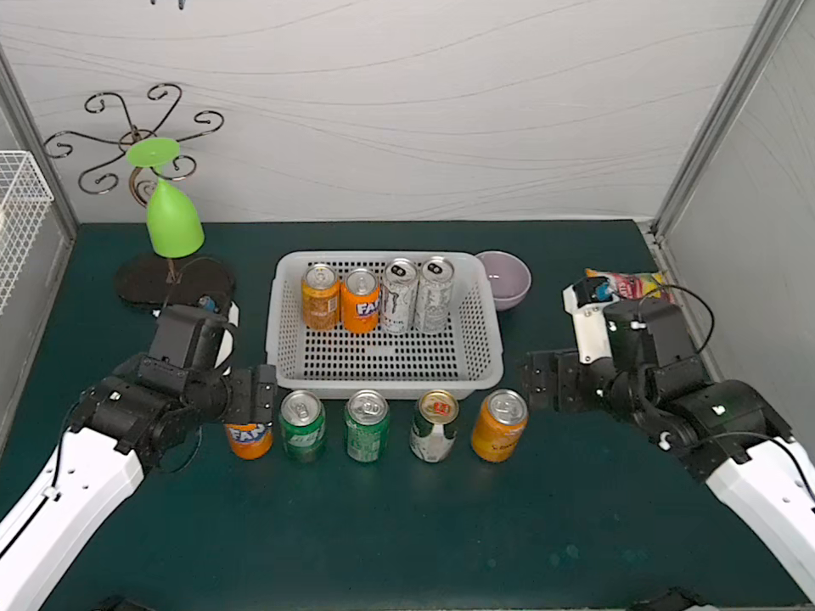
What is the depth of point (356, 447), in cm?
88.9
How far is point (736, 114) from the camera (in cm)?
105.7
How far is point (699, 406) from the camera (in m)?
0.525
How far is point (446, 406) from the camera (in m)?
0.865
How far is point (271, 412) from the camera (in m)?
0.712
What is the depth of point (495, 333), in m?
0.963
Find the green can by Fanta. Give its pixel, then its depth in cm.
(368, 410), 86.3 cm
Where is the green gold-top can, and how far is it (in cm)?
(433, 436), 86.3 cm
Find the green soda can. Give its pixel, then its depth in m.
(302, 412), 0.857 m
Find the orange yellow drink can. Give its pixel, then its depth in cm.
(502, 417), 86.5 cm
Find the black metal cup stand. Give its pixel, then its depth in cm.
(201, 283), 113.3 cm
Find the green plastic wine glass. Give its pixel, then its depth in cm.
(175, 225), 93.8 cm
